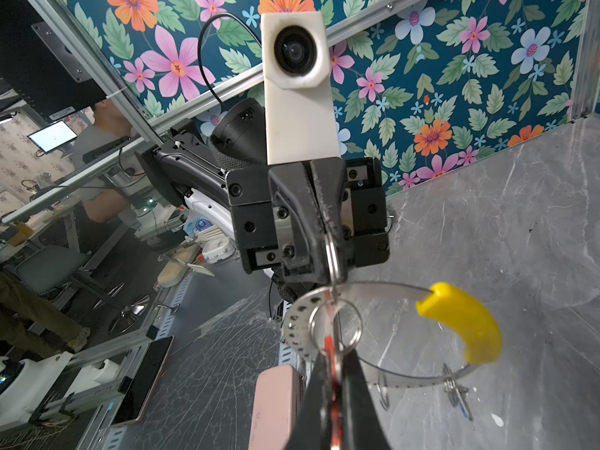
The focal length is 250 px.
Seen from the camera, the surface at (491, 327) lies at a depth of 10.9 cm.
Between the surface at (81, 104) and the surface at (553, 425), the one that lies farther from the camera is the surface at (81, 104).
In this image, the depth of the surface at (243, 51) is roughly 55.9 cm.
From where the picture was taken, the surface at (89, 77) is about 68.9 cm away.
Looking at the surface at (269, 255) and the surface at (356, 73), the camera sits closer to the surface at (269, 255).
